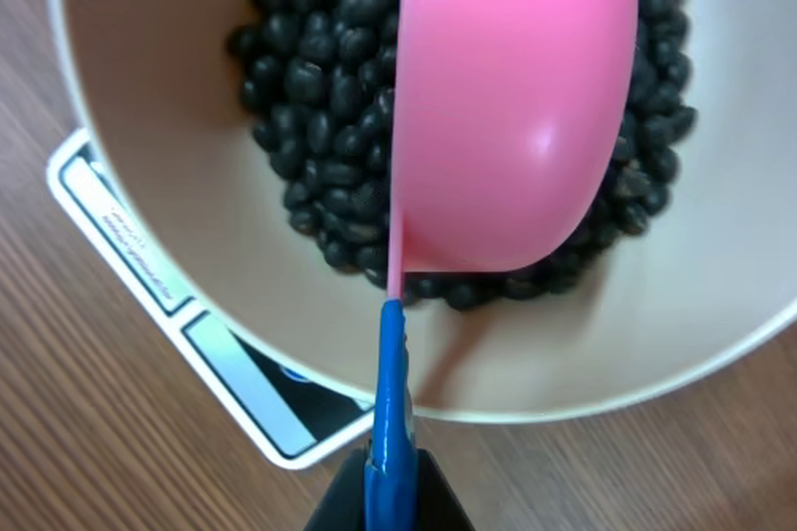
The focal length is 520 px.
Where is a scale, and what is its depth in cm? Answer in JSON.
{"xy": [299, 420], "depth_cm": 19.8}
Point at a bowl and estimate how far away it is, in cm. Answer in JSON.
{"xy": [788, 189], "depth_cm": 10.9}
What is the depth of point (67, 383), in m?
0.22
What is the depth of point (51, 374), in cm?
22.2
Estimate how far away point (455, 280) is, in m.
0.15
